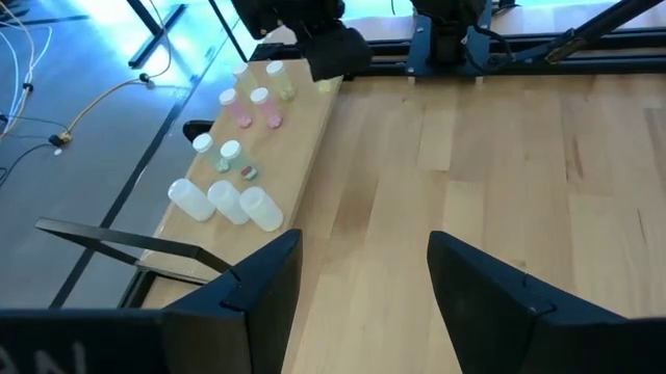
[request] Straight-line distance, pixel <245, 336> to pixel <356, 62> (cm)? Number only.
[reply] 32.5
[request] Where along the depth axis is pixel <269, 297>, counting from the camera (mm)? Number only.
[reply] 72
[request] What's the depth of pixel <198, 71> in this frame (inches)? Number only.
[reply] 92.3
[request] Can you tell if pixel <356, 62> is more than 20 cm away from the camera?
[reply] yes
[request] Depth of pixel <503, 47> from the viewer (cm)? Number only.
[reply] 54.0
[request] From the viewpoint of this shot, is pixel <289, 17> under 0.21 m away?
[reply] no
